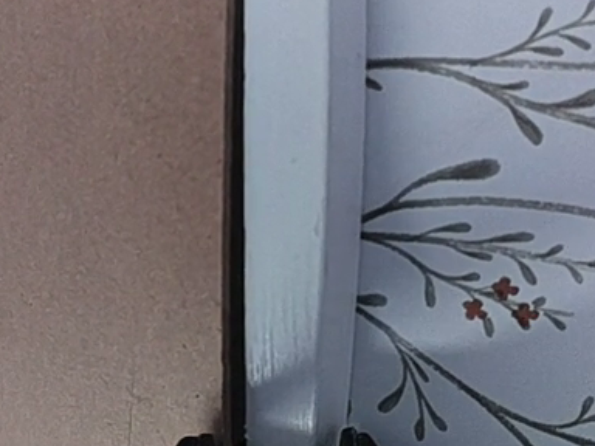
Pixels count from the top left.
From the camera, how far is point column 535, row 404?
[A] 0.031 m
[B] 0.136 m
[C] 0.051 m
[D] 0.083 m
D

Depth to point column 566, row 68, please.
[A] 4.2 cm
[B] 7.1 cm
B

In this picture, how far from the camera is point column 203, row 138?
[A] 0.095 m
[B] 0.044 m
A

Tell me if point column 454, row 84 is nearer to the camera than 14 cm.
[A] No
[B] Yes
B

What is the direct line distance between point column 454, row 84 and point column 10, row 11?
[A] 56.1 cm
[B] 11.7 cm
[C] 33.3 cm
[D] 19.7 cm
B

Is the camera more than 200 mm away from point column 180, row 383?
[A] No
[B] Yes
A

